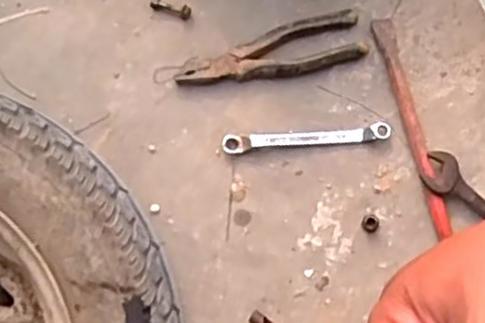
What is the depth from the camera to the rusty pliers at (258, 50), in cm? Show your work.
Edge pixels: (175, 74), (356, 25)
True size parallel to the image plane ≈ 16.6 cm
Size in the image = √((356 - 175)² + (74 - 25)²) = 188 px
Focal length ≈ 680 px
Distance = focal length × true size / size in the image = 680 × 16.6 / 188 = 60.0 cm
